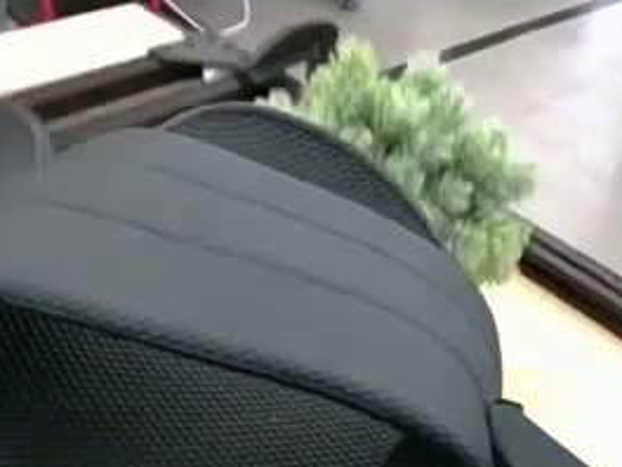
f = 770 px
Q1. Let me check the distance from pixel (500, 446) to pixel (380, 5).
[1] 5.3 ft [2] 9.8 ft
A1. [2] 9.8 ft

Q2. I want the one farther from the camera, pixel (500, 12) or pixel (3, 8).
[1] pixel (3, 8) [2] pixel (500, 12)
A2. [2] pixel (500, 12)

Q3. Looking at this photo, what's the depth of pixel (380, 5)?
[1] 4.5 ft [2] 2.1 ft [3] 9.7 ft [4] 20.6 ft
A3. [3] 9.7 ft

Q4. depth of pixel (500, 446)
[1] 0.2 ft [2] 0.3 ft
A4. [2] 0.3 ft

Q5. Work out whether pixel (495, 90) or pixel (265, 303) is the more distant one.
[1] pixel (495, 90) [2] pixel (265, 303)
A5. [1] pixel (495, 90)

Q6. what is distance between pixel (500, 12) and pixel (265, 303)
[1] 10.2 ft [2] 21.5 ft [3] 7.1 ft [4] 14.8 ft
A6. [1] 10.2 ft

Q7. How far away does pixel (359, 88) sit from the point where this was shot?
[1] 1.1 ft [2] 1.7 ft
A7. [1] 1.1 ft

